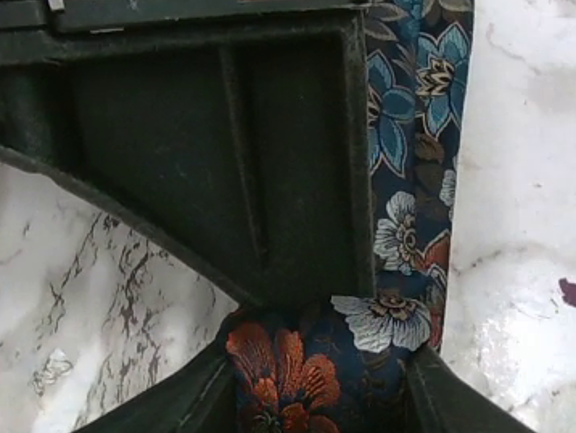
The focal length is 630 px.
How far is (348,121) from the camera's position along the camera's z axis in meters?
0.116

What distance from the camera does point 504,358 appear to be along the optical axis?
163mm

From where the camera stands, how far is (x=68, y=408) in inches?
6.26

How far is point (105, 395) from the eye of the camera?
0.525ft

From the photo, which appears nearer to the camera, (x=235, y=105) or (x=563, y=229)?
(x=235, y=105)

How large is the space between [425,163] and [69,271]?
0.098 m

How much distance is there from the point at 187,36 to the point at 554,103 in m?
0.134

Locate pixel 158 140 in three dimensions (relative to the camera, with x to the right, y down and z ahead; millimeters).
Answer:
(-24, -14, 123)

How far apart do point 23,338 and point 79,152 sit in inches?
2.61

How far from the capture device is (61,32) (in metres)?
0.108

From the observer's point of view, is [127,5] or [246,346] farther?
[246,346]

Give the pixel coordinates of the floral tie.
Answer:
(301, 425)

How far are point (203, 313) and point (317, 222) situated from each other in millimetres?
56

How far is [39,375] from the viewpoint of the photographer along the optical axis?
16.2cm

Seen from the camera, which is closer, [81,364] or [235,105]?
[235,105]

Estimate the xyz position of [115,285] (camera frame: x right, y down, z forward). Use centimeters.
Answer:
(-4.5, 1.9, 17.1)

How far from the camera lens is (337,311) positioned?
0.129 meters

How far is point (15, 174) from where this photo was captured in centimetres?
18.4
